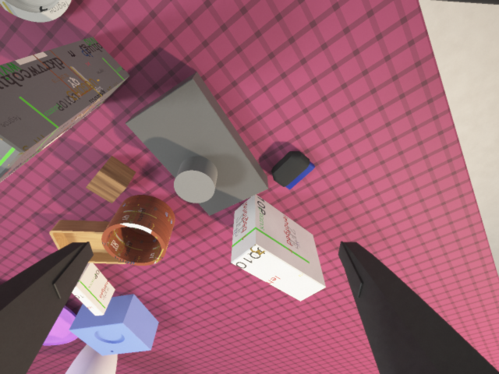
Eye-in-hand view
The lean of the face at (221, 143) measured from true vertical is 90°.
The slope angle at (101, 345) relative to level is 1°.
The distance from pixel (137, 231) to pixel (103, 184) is 75 mm.
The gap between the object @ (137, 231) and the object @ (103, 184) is 12 mm.
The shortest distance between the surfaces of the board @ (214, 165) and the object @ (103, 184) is 37 mm.
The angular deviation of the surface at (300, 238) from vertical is 0°.
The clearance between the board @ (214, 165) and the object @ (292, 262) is 10 mm.
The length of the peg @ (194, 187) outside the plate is 20 mm.
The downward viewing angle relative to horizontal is 54°.
